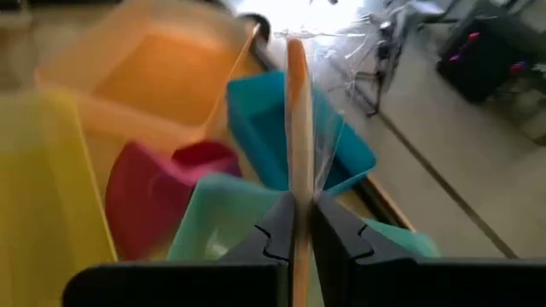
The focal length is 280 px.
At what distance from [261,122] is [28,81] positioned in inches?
11.99

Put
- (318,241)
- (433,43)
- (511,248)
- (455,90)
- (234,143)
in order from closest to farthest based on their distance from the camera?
1. (318,241)
2. (234,143)
3. (511,248)
4. (455,90)
5. (433,43)

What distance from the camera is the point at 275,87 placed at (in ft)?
1.338

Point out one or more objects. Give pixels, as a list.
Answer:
- handle [300,200]

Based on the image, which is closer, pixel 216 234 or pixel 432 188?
pixel 216 234

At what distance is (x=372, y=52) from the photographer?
94.23 inches

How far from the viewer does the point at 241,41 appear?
465 mm

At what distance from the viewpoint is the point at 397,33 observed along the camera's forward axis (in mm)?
1685

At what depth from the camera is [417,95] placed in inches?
86.44

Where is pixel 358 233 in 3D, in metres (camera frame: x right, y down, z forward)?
(0.020, 0.020, 0.070)

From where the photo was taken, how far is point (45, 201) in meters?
0.276

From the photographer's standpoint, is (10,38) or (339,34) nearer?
(10,38)

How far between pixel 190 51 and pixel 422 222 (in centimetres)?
144.3

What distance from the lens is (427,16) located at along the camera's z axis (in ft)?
9.244

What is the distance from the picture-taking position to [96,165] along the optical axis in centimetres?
30.8

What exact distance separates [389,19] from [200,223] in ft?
6.064

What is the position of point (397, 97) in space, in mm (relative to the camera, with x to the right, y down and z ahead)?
(900, -426, 2103)

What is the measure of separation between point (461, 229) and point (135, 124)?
1.720 metres
